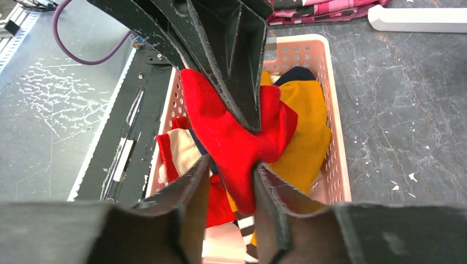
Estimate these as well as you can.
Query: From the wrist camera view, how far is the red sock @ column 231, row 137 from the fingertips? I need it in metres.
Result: 0.024 metres
